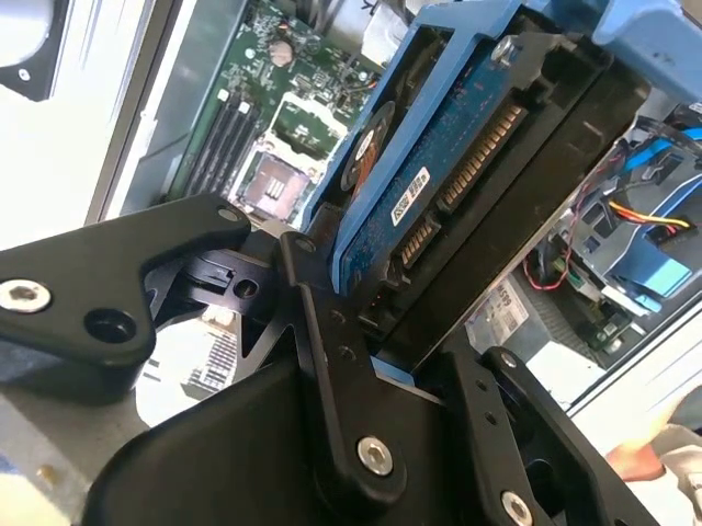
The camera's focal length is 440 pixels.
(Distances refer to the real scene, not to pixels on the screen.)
the spot at <519, 218> → the spot at <610, 311> length	33.4 cm.
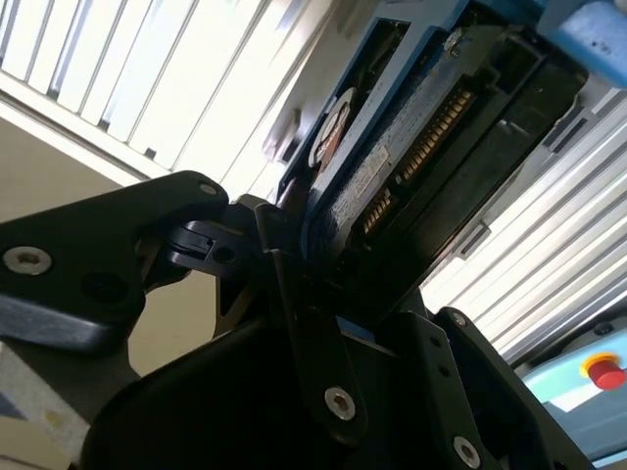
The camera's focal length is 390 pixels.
the spot at <619, 314> → the spot at <566, 241> length	12.0 cm.
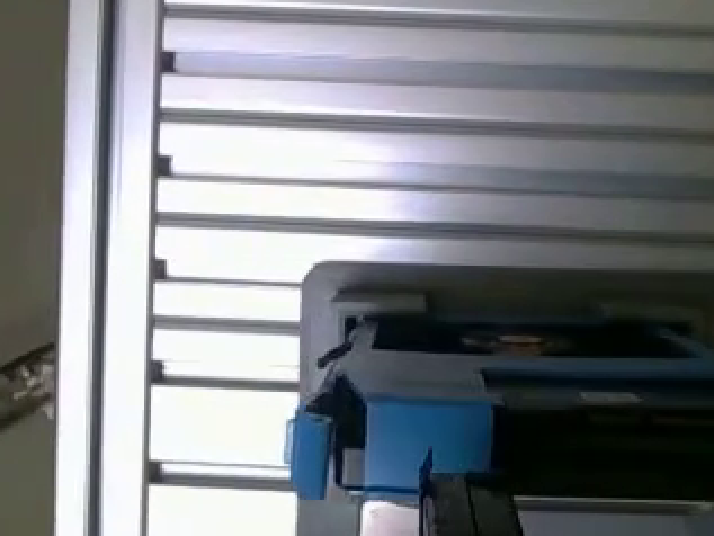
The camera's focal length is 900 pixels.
the spot at <537, 347> → the spot at <73, 73> length	20.3 cm.
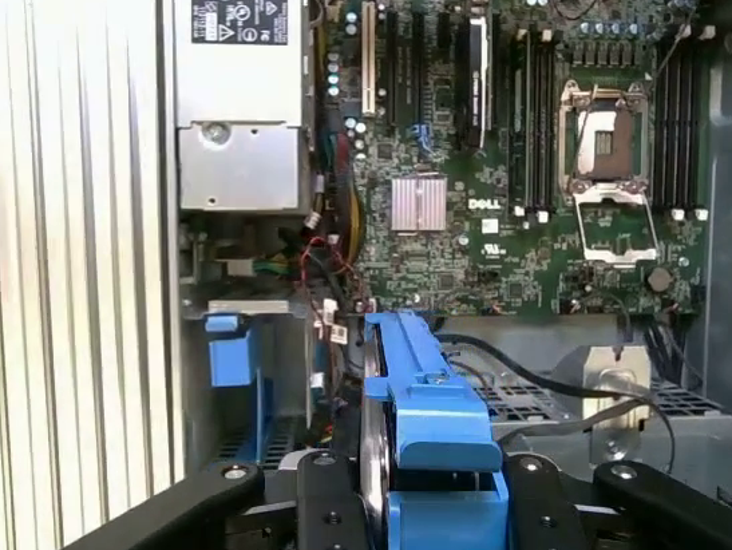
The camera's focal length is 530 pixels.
the spot at <205, 206> → the spot at <588, 208> length	31.8 cm.
